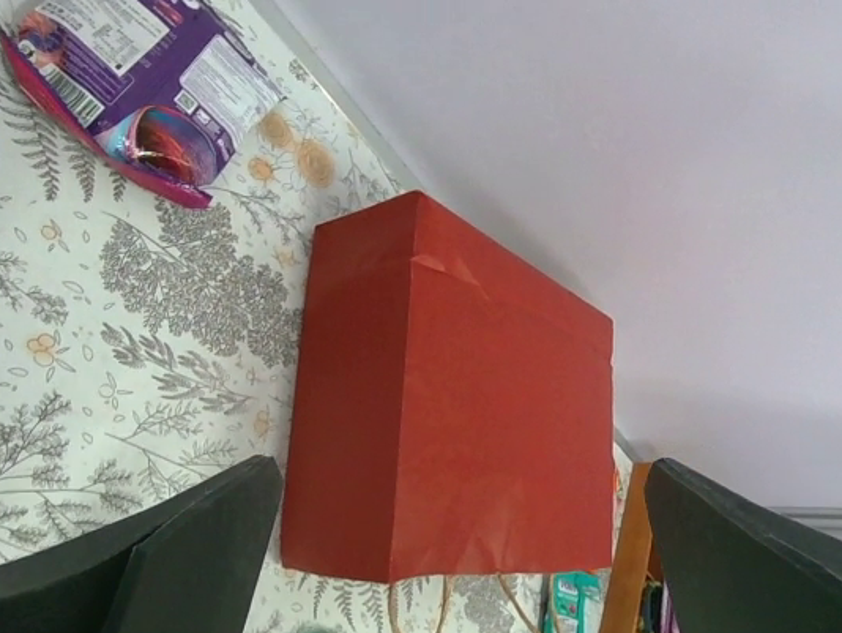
**If this photo were flipped vertically, which side would the barcode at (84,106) be on, left or right?**
left

**Seen from the camera, would moving rightward make the gripper's sideways miss of the barcode worse?**
yes

